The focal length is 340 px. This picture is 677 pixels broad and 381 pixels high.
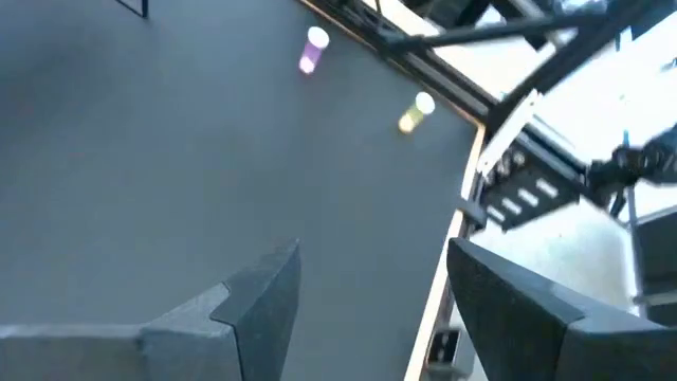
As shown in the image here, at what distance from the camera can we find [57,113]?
0.354 meters

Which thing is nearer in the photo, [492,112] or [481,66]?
[492,112]

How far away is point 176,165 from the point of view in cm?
38.2

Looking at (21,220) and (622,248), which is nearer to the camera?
(21,220)

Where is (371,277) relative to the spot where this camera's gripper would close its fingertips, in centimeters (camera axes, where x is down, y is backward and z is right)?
(8.4, -31.2, 2.7)

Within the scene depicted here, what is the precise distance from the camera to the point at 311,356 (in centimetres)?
35.4

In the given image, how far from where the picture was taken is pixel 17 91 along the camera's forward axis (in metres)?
0.348

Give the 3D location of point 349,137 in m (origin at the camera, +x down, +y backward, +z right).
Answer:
(-0.084, -0.506, 0.012)

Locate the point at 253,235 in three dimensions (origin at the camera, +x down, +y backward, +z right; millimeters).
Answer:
(46, -384, -99)

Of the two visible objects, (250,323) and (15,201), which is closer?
(250,323)

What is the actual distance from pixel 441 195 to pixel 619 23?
0.314 metres

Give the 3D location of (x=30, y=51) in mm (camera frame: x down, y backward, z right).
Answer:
(-156, -371, -340)

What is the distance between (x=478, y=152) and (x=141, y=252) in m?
0.529

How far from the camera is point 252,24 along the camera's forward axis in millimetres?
523

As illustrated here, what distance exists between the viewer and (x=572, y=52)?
490 millimetres

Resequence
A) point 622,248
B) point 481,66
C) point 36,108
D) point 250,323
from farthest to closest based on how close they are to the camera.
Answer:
1. point 622,248
2. point 481,66
3. point 36,108
4. point 250,323

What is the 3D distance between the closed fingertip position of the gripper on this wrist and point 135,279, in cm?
29.8

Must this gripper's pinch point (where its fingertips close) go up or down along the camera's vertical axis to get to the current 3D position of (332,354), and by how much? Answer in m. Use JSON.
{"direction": "down", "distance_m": 0.151}

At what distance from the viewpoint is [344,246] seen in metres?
0.425

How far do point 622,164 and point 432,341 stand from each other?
19.46 inches

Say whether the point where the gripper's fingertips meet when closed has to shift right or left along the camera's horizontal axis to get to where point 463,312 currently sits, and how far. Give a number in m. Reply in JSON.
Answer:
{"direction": "right", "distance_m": 0.024}

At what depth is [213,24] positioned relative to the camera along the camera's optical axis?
491mm

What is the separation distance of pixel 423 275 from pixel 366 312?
0.102m

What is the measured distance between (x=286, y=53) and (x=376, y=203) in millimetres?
270

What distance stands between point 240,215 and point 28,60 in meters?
0.280

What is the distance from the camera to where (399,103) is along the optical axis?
58.5cm

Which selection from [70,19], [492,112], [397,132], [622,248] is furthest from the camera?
[622,248]
